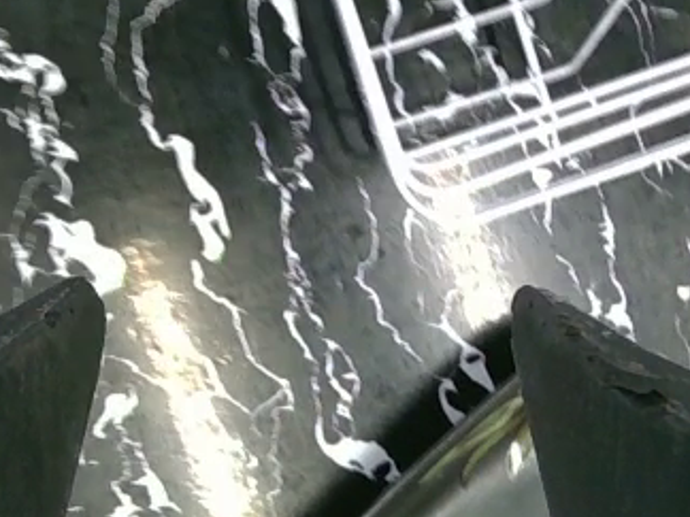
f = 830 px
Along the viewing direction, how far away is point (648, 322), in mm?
368 millimeters
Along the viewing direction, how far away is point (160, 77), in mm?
329 millimeters
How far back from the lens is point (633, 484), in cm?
9.7 centimeters
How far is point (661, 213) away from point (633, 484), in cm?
28.8 centimeters
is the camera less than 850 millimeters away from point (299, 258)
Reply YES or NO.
YES
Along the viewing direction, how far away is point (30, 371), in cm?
11.1 centimeters
